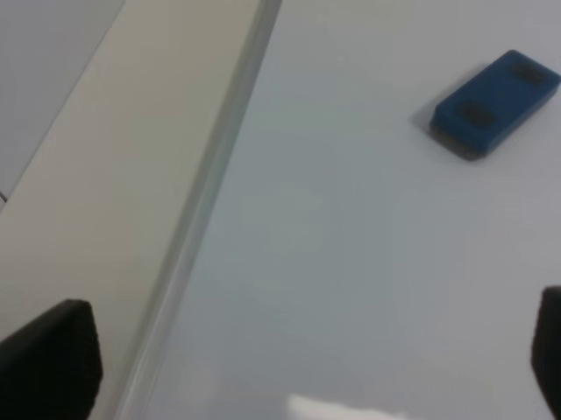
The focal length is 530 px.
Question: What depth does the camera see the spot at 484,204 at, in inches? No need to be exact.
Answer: 17 in

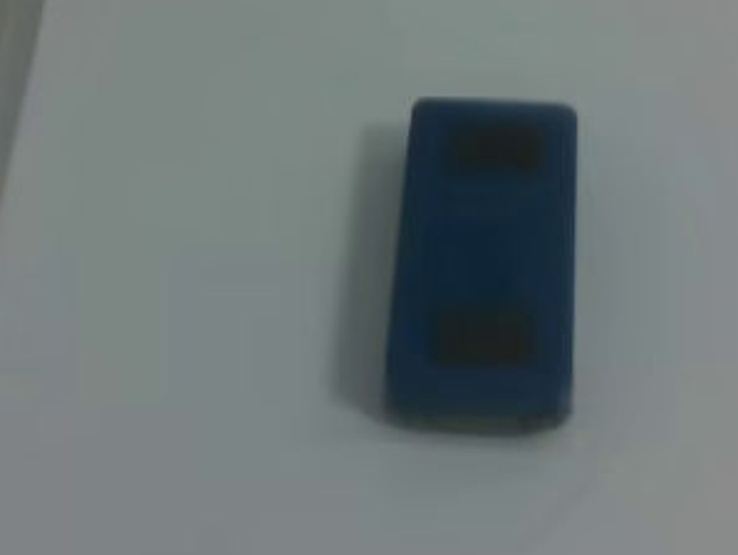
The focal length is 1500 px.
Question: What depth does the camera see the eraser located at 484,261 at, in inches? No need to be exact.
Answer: 18 in

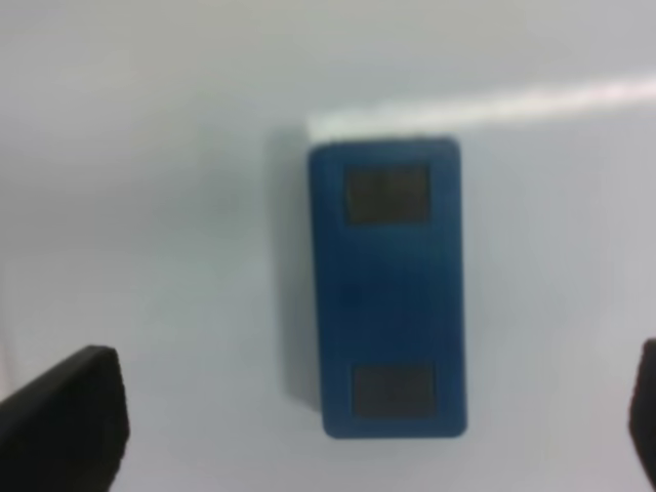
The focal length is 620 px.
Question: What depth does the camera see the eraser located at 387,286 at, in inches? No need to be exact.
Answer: 8 in

